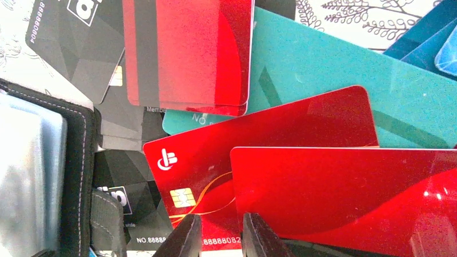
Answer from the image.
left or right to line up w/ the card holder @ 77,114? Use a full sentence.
Relative to the gripper, the card holder @ 77,114 is on the left.
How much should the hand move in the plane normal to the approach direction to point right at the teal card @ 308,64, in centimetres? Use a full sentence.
To line the gripper up with the teal card @ 308,64 in its own frame, it should move 2.5 centimetres to the right and 6.0 centimetres up.
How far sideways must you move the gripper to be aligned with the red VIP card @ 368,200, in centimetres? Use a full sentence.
In the left-right direction, the red VIP card @ 368,200 is displaced from the claw by 4.5 centimetres to the right.
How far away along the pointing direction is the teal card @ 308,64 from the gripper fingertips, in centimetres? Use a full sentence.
Along where the gripper points, the separation between its tips and the teal card @ 308,64 is 0.7 centimetres.
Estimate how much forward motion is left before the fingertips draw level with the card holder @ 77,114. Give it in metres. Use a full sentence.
To be level with the card holder @ 77,114, the gripper must still advance 0.032 metres.
